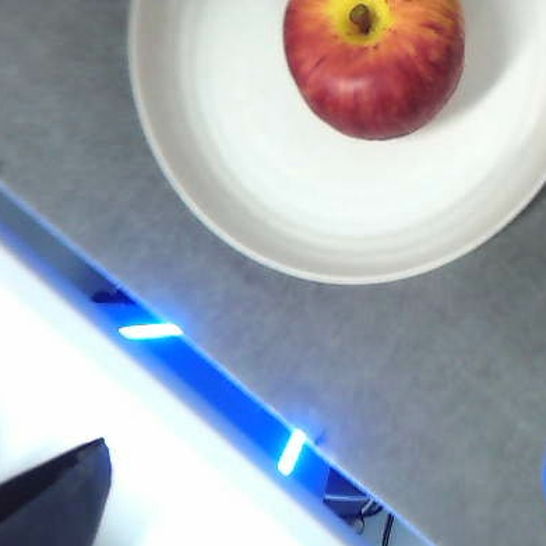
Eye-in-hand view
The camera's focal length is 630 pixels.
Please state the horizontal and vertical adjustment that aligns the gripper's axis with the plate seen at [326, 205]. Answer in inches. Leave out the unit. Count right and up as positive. [-0.3, 0.8]
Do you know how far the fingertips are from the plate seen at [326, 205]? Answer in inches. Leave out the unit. 7.5
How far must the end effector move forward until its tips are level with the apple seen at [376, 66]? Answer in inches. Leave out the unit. 5.3
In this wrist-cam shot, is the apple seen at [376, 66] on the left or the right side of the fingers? right
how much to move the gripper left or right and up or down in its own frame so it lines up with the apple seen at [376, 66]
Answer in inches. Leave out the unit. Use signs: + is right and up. [0.5, 3.1]
